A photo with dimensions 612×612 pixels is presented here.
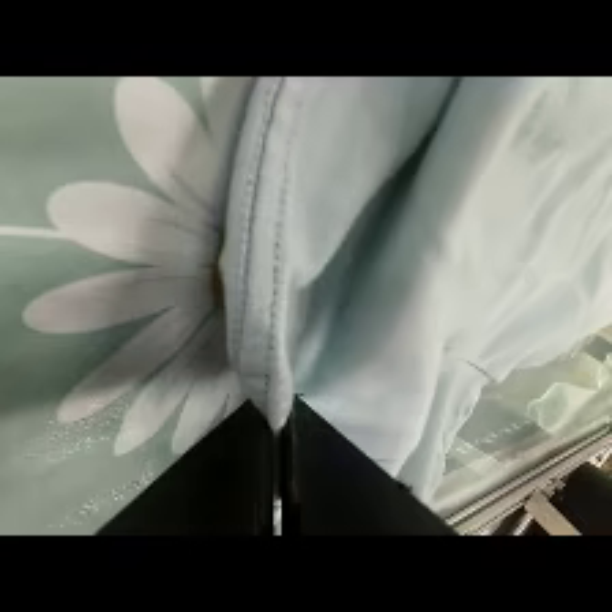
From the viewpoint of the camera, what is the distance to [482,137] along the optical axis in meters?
0.170

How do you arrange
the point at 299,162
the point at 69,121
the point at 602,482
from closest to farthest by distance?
the point at 69,121 → the point at 299,162 → the point at 602,482

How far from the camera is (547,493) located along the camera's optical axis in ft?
1.915

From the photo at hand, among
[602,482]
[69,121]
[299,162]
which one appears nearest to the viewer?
[69,121]

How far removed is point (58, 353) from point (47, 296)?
0.015 metres

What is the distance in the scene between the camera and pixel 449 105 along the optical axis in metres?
0.168

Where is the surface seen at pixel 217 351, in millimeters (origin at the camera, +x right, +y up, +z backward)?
(-17, -9, -165)

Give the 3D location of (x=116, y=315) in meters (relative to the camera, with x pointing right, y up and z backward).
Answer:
(-0.035, 0.000, -0.135)

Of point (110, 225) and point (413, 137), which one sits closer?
point (110, 225)

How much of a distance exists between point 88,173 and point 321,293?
8.5cm

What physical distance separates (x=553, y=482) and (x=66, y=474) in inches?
20.83

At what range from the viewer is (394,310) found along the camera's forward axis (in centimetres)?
18.8

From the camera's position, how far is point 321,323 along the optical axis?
0.192m

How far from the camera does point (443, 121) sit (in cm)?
17.1

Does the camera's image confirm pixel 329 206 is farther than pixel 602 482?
No

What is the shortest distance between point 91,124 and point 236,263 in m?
0.044

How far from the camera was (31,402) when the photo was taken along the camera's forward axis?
133 mm

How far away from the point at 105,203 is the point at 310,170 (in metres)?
0.051

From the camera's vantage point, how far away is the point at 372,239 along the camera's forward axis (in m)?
0.185

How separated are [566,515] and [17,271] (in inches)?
22.85

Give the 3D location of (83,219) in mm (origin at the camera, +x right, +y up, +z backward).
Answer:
(-36, 17, -117)

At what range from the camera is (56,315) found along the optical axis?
125mm

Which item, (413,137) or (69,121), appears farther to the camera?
(413,137)
